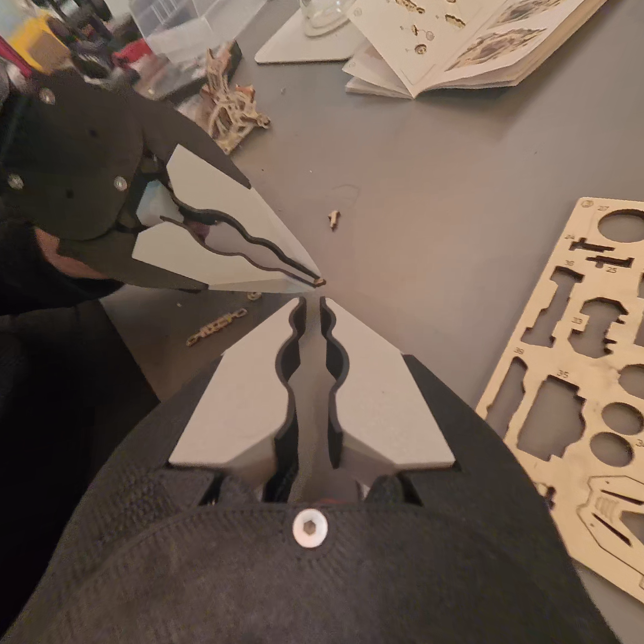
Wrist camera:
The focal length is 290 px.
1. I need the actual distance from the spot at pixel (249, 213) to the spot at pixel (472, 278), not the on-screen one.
Around 13.2cm
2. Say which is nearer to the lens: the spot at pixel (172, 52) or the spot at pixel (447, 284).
The spot at pixel (447, 284)
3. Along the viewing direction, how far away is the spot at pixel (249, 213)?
Around 16.2cm
